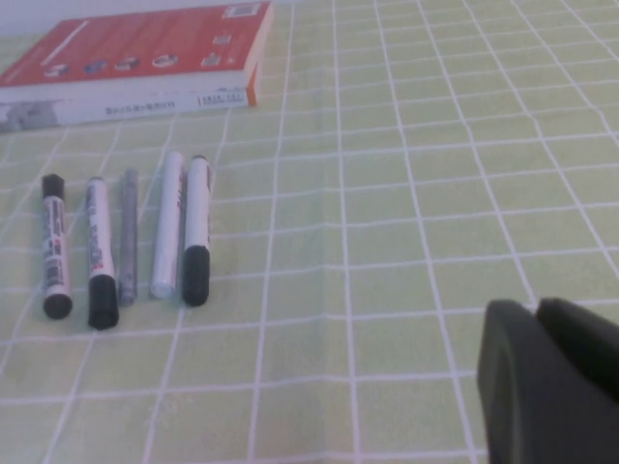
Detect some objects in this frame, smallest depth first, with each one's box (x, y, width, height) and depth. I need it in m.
1. white marker: [87, 177, 32, 154], 0.326 m
2. white marker: [42, 174, 31, 145], 0.335 m
3. white marker: [151, 152, 33, 147], 0.342 m
4. white marker: [183, 156, 28, 150], 0.349 m
5. gray pen: [119, 168, 18, 138], 0.353 m
6. red book: [0, 2, 274, 102], 0.536 m

